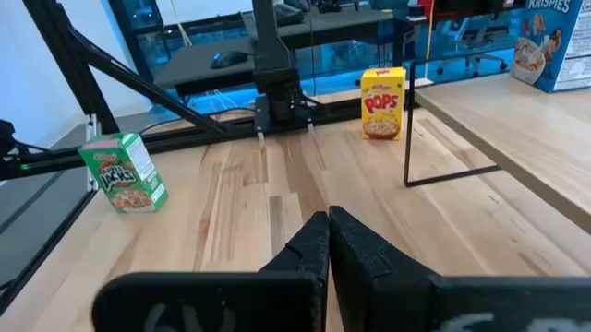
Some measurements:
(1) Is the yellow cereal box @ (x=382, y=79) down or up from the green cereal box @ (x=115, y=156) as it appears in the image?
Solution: up
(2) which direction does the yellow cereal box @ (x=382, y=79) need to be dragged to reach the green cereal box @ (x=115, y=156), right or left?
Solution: left
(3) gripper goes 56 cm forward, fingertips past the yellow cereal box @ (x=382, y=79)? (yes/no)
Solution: yes
